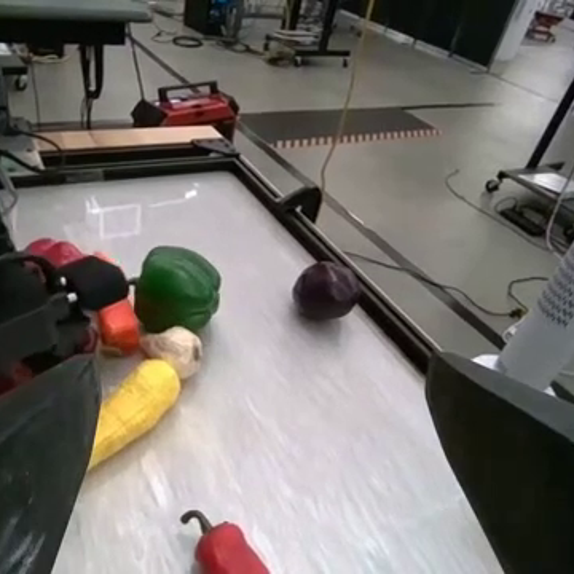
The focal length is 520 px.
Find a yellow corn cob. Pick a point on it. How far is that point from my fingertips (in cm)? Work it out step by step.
Where the fingertips would meet: at (268, 379), depth: about 10.9 cm
Yellow corn cob: at (144, 397), depth: about 39.7 cm
Ahead = object depth - fingertip depth = 39.7 - 10.9 = 28.8 cm
Right of the fingertips: about -6.7 cm
Down from the fingertips: about 6.3 cm
Distance = sqrt(ahead^2 + right^2 + down^2) = sqrt(28.8^2 + (-6.7)^2 + 6.3^2) = 30.2 cm
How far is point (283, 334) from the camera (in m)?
0.532
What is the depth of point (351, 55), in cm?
545.0
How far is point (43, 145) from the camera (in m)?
0.774
